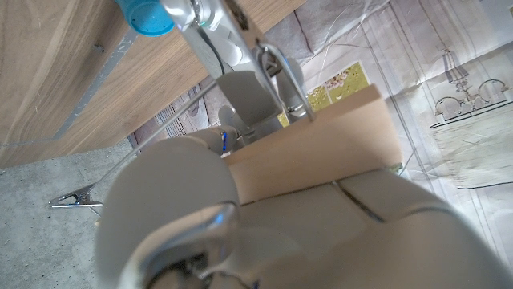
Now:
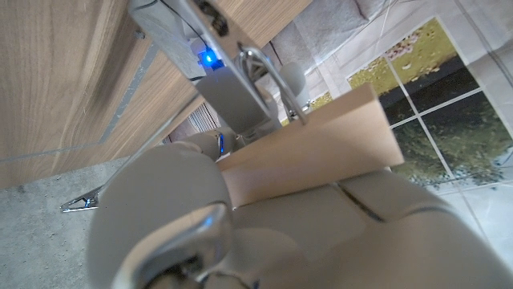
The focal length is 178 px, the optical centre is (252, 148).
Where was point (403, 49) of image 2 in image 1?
[337, 82]
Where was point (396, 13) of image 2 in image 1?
[333, 52]
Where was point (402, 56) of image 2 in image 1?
[336, 88]
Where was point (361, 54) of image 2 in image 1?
[308, 81]
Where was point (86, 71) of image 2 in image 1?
[40, 75]
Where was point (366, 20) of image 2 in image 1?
[312, 53]
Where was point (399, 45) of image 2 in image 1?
[335, 78]
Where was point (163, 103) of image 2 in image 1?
[126, 104]
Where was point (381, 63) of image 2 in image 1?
[322, 91]
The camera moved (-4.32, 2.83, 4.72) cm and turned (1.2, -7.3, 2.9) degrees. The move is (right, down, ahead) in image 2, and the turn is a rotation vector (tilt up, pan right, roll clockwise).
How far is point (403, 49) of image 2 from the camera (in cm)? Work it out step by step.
Match in image 1: (337, 82)
Lens distortion: small, but non-square pixels can throw off triangulation
Depth by eye: about 32.2 cm
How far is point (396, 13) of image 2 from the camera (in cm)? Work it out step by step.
Match in image 1: (333, 52)
Lens distortion: small, but non-square pixels can throw off triangulation
Depth by eye: about 32.0 cm
